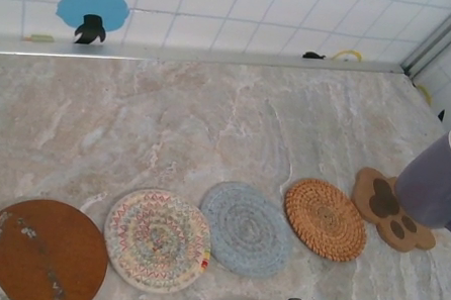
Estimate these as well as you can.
[request] One statement says the cup is right of the image centre; another says it is left. Which should be rejected, the first or the second?
[reply] the second
[request] In standard image coordinates, is the x value of the cup less than half the image width?
[reply] no
[request] To get rid of the orange wicker coaster at column 323, row 214 with a single half-width crop, which side should I cut away, right or left?
[reply] right
